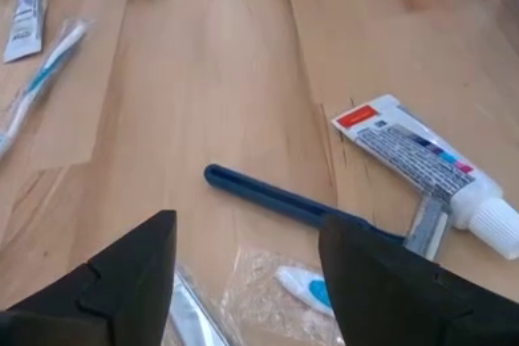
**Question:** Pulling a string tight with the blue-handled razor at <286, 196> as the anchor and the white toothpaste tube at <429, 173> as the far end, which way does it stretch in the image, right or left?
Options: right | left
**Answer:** right

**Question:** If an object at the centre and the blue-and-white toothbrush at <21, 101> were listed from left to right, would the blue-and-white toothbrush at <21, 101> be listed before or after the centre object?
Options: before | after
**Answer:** before

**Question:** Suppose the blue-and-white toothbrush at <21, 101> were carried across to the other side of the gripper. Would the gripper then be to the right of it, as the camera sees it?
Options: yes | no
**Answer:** no

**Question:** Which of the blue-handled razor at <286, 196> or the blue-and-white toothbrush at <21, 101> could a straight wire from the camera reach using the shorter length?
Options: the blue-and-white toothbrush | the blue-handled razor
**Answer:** the blue-handled razor

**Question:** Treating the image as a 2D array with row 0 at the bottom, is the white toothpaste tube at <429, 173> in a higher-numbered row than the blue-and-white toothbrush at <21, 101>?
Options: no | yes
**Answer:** no

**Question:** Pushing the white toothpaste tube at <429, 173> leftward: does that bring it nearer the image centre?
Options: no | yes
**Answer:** yes

